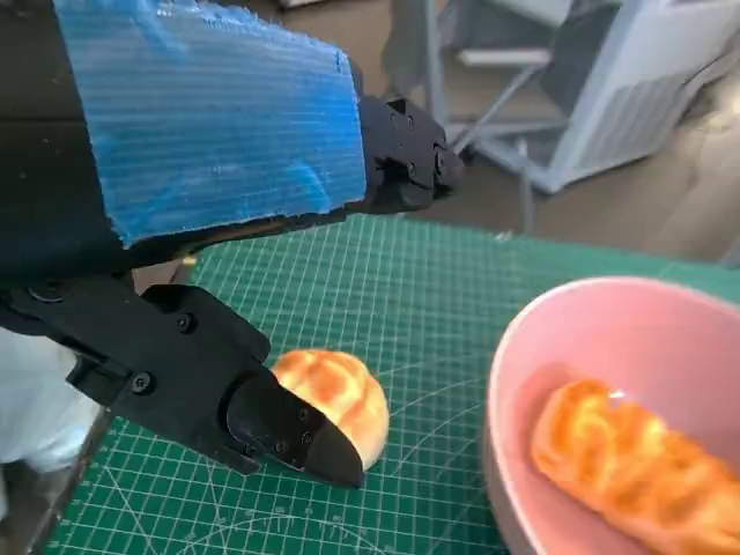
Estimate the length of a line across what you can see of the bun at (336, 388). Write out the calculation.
True span: about 7.2 cm
Opposite edges: (299, 349), (385, 439)
Span in the image = sqrt((385 - 299)^2 + (439 - 349)^2) = 124 px
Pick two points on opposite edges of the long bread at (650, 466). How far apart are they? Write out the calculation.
True span: about 5.8 cm
Opposite edges: (612, 524), (675, 430)
Span in the image = sqrt((675 - 612)^2 + (524 - 430)^2) = 113 px
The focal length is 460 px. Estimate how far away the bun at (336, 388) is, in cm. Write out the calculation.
Distance = focal length * true span / span in the image = 460 * 7.2 / 124 = 26.7 cm
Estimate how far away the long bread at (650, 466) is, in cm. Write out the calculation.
Distance = focal length * true span / span in the image = 460 * 5.8 / 113 = 23.6 cm
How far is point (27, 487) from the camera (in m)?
0.244
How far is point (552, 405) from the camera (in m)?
0.249
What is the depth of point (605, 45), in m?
1.039
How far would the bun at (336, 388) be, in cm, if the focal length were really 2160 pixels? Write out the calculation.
Distance = focal length * true span / span in the image = 2160 * 7.2 / 124 = 125.4 cm
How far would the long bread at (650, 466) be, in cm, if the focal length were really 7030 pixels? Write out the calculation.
Distance = focal length * true span / span in the image = 7030 * 5.8 / 113 = 360.8 cm
